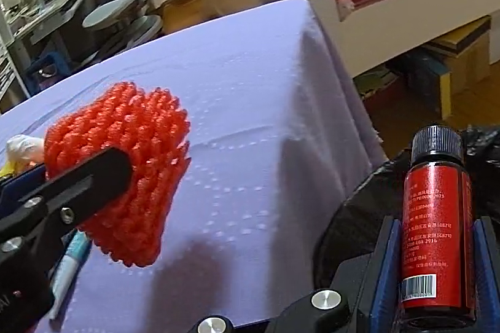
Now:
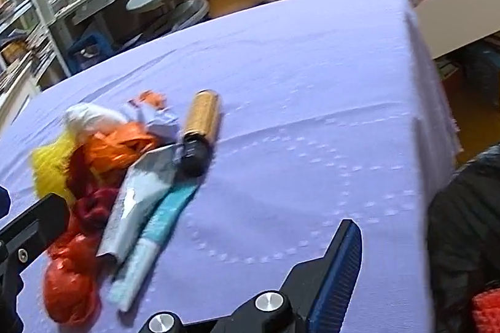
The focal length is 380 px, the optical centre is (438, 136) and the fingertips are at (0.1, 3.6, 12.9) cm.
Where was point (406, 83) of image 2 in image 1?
[287, 106]
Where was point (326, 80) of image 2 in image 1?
[220, 104]
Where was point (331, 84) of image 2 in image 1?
[223, 108]
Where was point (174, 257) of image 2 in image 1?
[90, 272]
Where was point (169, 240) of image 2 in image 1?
[86, 257]
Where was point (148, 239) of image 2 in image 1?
[70, 257]
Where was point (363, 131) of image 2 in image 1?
[238, 154]
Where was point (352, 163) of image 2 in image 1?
[224, 185]
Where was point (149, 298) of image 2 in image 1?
[72, 308]
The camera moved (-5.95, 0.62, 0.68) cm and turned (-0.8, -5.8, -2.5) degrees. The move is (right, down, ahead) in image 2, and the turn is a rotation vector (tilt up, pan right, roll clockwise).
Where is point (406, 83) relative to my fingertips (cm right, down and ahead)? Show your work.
Same point in image 1: (287, 106)
Lens distortion: too large to triangulate
Depth by eye ≈ 25.5 cm
Right of the camera = (x − centre x) × depth / focal length = (406 − 438) × 25.5 / 380 = -2.1 cm
Down from the camera = (y − centre y) × depth / focal length = (83 − 136) × 25.5 / 380 = -3.6 cm
From the fingertips = (right, down, depth) − fingertips = (-2.1, -3.6, 25.5) − (0.1, 3.6, 12.9) = (-2.2, -7.2, 12.6) cm
Would closing now pinch that exact spot? no
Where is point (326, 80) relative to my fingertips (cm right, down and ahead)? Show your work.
Same point in image 1: (220, 104)
Lens distortion: too large to triangulate
Depth by eye ≈ 26.8 cm
Right of the camera ≈ -8.2 cm
Down from the camera ≈ -4.1 cm
From the fingertips = (right, down, depth) − fingertips = (-8.2, -4.1, 26.8) − (0.1, 3.6, 12.9) = (-8.3, -7.7, 13.9) cm
Would closing now pinch that exact spot? no
